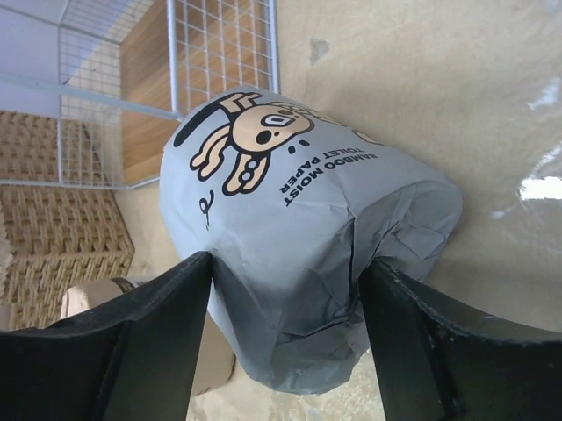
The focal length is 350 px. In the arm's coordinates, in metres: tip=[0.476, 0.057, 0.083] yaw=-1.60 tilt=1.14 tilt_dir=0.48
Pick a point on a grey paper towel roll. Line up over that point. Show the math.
Grey paper towel roll: at (295, 199)
Spot straight below the gripper: (284, 257)
Error right in the picture ≈ 0.028 m
Error up in the picture ≈ 0.022 m
Picture right, in the arm's axes = (cos(yaw), sin(yaw)) = (cos(-1.60), sin(-1.60)) = (-0.029, -1.000)
Picture up, in the arm's axes = (-sin(yaw), cos(yaw)) = (1.000, -0.029)
Move = error right × picture right + error up × picture up = 0.028 × (-0.029, -1.000) + 0.022 × (1.000, -0.029) = (0.021, -0.029) m
New position = tip + move = (0.476, 0.057) + (0.021, -0.029) = (0.497, 0.028) m
Distance to move = √(0.021² + (-0.029)²) = 0.036 m
Already lined up (within 0.02 m)? 0.036 ≥ 0.02, so no
